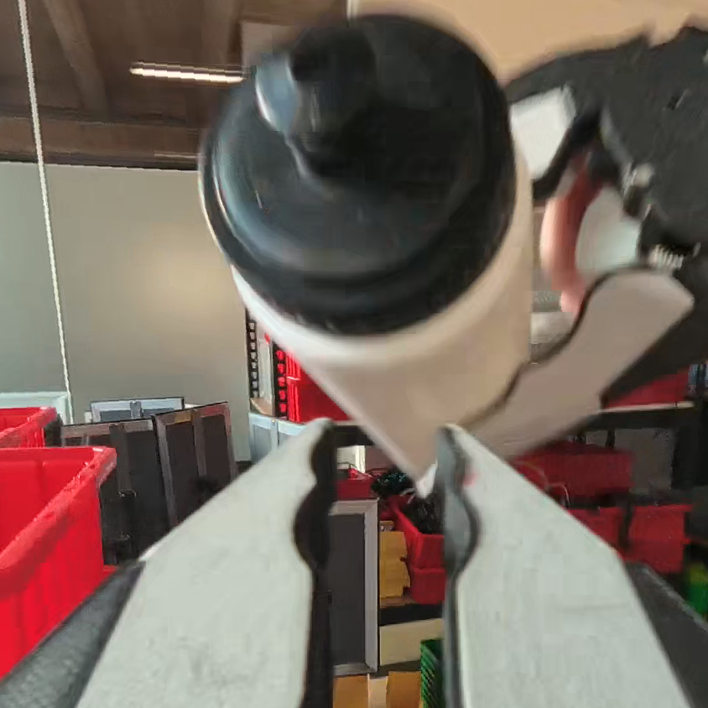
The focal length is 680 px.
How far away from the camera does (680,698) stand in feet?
0.217

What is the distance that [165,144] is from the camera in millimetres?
2547

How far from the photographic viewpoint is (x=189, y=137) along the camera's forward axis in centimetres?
259.4

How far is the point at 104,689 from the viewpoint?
7.1cm

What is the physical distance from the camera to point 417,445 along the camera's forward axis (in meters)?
0.203

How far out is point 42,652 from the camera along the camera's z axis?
0.076 metres

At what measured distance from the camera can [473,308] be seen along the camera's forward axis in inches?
6.00

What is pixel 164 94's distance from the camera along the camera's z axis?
8.327 feet

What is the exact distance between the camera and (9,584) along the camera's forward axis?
0.812ft
